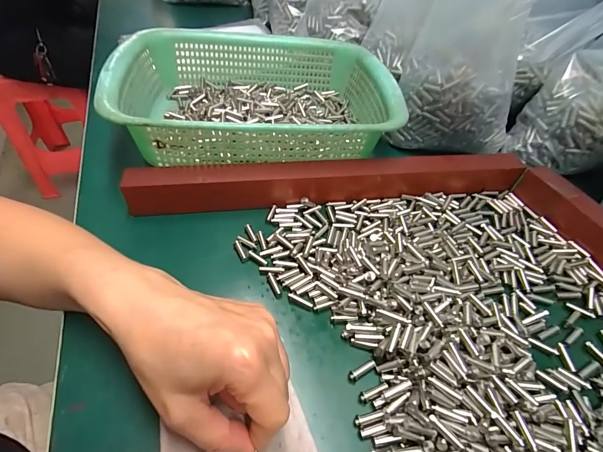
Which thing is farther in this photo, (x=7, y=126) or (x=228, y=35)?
(x=7, y=126)

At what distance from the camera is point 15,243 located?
0.218 m

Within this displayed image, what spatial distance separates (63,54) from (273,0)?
784mm

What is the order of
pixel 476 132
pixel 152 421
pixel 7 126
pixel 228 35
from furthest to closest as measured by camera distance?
pixel 7 126, pixel 228 35, pixel 476 132, pixel 152 421

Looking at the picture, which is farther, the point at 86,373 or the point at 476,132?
the point at 476,132

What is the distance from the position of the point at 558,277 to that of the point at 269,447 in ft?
0.912

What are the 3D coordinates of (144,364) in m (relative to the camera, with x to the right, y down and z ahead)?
(-0.080, 0.071, 0.167)

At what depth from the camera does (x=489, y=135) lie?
37.7 centimetres

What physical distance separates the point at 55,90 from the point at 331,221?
4.007ft

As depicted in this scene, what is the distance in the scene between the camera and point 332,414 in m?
0.212

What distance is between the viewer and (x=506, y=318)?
259 mm

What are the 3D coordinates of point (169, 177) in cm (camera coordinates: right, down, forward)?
(-11.9, -4.4, 29.5)

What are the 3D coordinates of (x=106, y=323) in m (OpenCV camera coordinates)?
(-0.106, 0.053, 0.178)

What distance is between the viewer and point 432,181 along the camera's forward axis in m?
0.345

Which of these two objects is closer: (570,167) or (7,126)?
(570,167)

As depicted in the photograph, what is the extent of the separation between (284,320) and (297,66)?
0.357 meters

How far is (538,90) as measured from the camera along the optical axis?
15.45 inches

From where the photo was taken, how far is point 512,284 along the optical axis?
28.1 cm

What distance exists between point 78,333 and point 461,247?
0.317 meters

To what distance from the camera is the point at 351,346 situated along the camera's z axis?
24.0 centimetres

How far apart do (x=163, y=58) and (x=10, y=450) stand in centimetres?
43.4

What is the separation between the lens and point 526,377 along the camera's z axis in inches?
8.80

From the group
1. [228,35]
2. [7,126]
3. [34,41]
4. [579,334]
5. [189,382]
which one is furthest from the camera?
[7,126]
